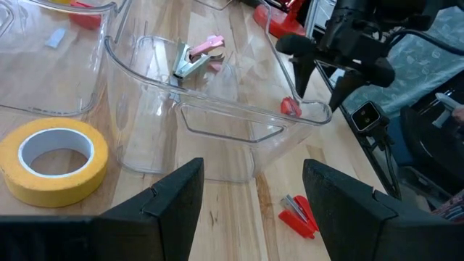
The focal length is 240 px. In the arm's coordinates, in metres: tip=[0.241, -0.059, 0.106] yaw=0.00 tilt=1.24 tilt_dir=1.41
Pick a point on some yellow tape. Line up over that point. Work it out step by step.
Yellow tape: pixel (53, 157)
Where the gripper would land: below the image
Gap right in the image ≈ -0.119 m
Gap up in the image ≈ 0.057 m
Image right, in the arm's axes = (cos(yaw), sin(yaw)) = (cos(0.00), sin(0.00)) = (1.000, 0.000)
Image up, in the arm's axes = (-sin(yaw), cos(yaw)) = (0.000, 1.000)
Move = gap right · image right + gap up · image up = -0.119 · (1.000, 0.000) + 0.057 · (0.000, 1.000) = (-0.119, 0.057) m
Target = tip + move = (0.241, -0.059) + (-0.119, 0.057) = (0.122, -0.002) m
Length of the move = √((-0.119)² + 0.057²) = 0.132 m
Lined up already (within 0.02 m)? 0.132 ≥ 0.02, so no
